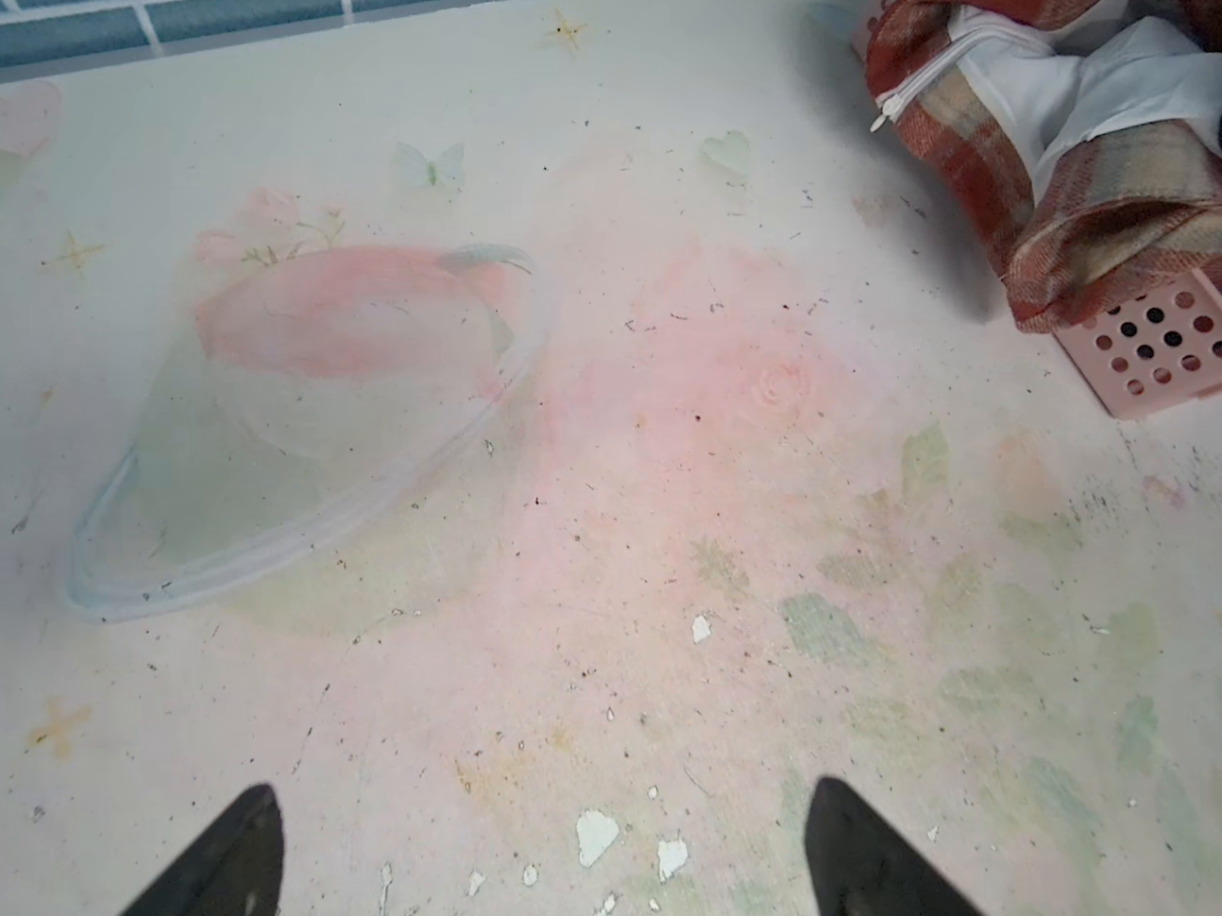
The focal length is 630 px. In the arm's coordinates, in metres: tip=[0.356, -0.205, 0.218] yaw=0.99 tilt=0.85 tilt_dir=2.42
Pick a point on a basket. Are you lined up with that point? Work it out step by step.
Basket: pixel (1171, 348)
Spot straight below the gripper: (460, 737)
Offset right in the image ≈ 0.380 m
Offset up in the image ≈ 0.180 m
Image right, in the arm's axes = (cos(yaw), sin(yaw)) = (cos(0.99), sin(0.99)) = (0.549, 0.836)
Image up, in the arm's axes = (-sin(yaw), cos(yaw)) = (-0.836, 0.549)
Move = offset right × image right + offset up × image up = 0.380 × (0.549, 0.836) + 0.180 × (-0.836, 0.549) = (0.058, 0.417) m
Target = tip + move = (0.356, -0.205) + (0.058, 0.417) = (0.414, 0.212) m
Distance to move = √(0.058² + 0.417²) = 0.421 m
Lined up (within 0.02 m)? 0.421 ≥ 0.02, so no
